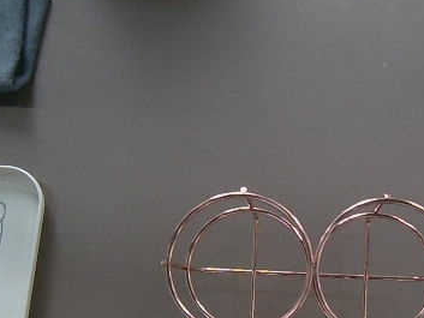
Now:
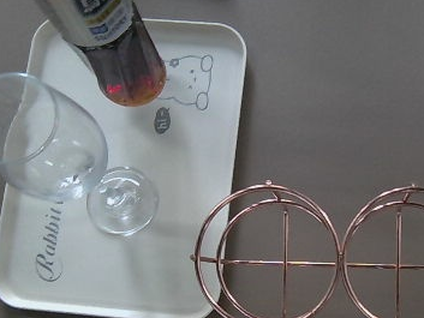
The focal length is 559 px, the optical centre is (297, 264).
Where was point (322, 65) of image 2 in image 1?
[136, 212]
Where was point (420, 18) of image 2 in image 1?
[250, 155]
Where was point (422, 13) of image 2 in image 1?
[252, 150]
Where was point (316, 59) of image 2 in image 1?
[129, 205]
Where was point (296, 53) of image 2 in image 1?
[105, 198]
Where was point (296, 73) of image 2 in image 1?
[105, 223]
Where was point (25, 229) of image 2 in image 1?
out of view
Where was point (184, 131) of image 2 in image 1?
out of view
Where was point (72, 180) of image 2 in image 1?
out of view
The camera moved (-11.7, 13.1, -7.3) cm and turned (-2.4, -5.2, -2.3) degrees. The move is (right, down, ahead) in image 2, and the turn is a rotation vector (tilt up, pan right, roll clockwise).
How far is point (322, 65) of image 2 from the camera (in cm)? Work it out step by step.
In image 1: (136, 212)
Lens distortion: small
Corrected for the turn = (136, 212) rotated by (2.4, 5.2, 2.3) degrees = (192, 184)
Disparity in x = 192 - 322 = -130 px
Pixels from centre = 192 - 297 = -105 px
Depth = (focal length * move right - pixels from centre * move ahead) / disparity = (559 * (-11.7) - (-105) * (-7.3)) / (-130) = (-6540.3 - 766.5) / (-130) = -7306.8 / (-130) = 56.2 cm
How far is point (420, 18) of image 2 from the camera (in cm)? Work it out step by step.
In image 1: (250, 155)
Lens distortion: small
Corrected for the turn = (250, 155) rotated by (2.4, 5.2, 2.3) degrees = (306, 130)
Disparity in x = 306 - 420 = -114 px
Pixels from centre = 306 - 297 = 9 px
Depth = (focal length * move right - pixels from centre * move ahead) / disparity = (559 * (-11.7) - 9 * (-7.3)) / (-114) = (-6540.3 - (-65.7)) / (-114) = -6474.6 / (-114) = 56.8 cm
